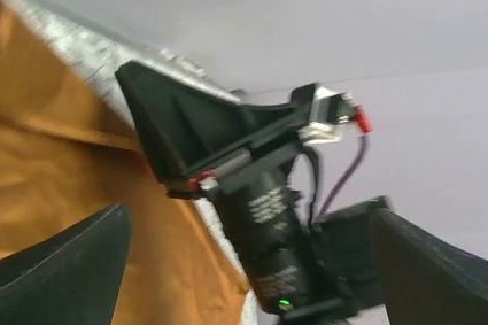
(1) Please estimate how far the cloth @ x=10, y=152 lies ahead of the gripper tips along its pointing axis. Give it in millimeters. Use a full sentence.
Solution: Along the gripper's pointing direction, the cloth @ x=10, y=152 lies ahead of the fingertips by 65 millimetres.
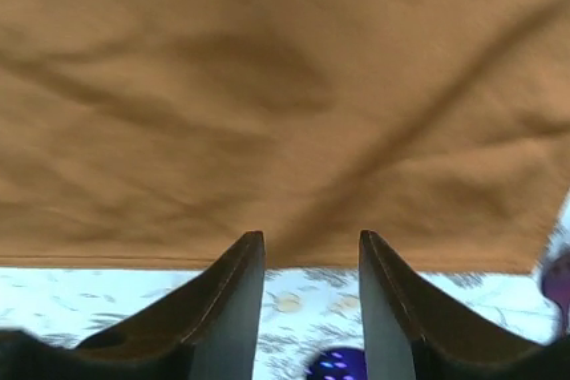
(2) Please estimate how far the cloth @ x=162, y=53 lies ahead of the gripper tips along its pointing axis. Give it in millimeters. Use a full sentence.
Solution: Along the gripper's pointing direction, the cloth @ x=162, y=53 lies ahead of the fingertips by 52 millimetres.
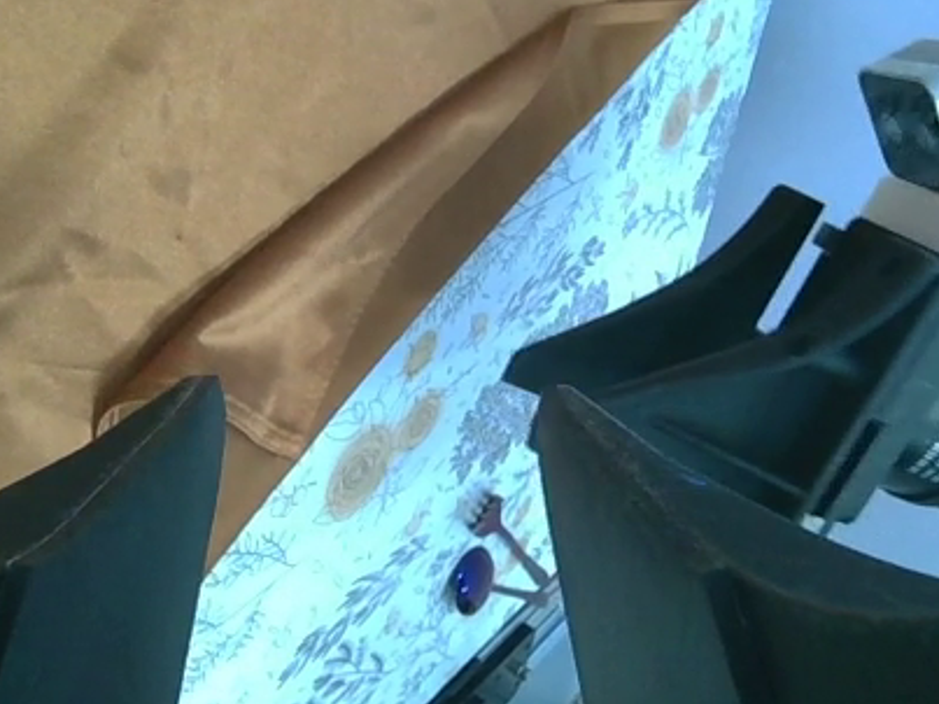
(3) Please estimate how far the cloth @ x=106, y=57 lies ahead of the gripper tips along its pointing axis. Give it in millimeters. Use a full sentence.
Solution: Along the gripper's pointing direction, the cloth @ x=106, y=57 lies ahead of the fingertips by 94 millimetres.
